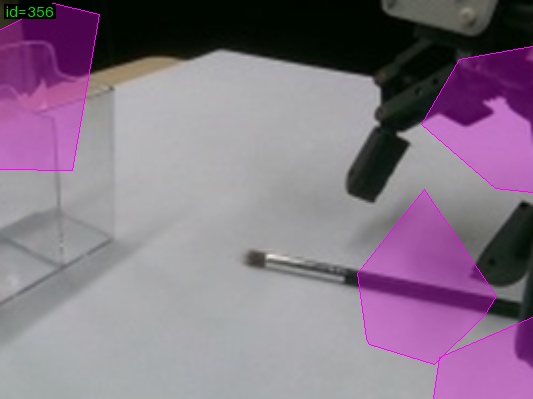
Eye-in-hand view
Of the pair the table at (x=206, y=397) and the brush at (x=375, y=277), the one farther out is the brush.
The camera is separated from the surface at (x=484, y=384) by 10in.
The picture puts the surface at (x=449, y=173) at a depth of 18in.
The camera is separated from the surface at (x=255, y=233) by 14in.
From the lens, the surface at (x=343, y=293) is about 12in away.
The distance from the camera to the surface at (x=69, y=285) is 11in.
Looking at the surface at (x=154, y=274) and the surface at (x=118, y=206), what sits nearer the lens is the surface at (x=154, y=274).
